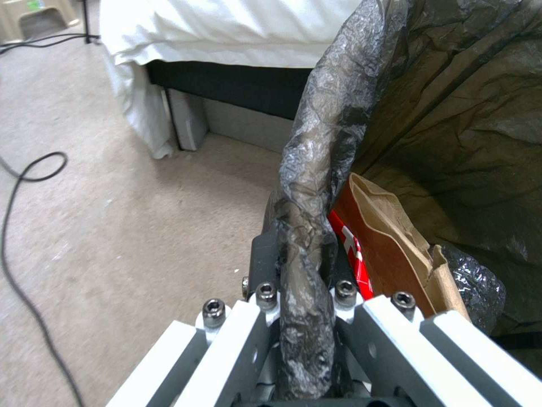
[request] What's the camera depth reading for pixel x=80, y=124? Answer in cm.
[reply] 102.4
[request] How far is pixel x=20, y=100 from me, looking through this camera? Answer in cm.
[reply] 112.7
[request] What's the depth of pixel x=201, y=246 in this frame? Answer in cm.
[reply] 70.5
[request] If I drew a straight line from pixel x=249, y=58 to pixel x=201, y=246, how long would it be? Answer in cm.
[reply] 36.2
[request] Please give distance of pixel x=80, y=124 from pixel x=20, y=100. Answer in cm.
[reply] 35.1
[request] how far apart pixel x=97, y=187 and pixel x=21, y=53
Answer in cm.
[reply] 104.8
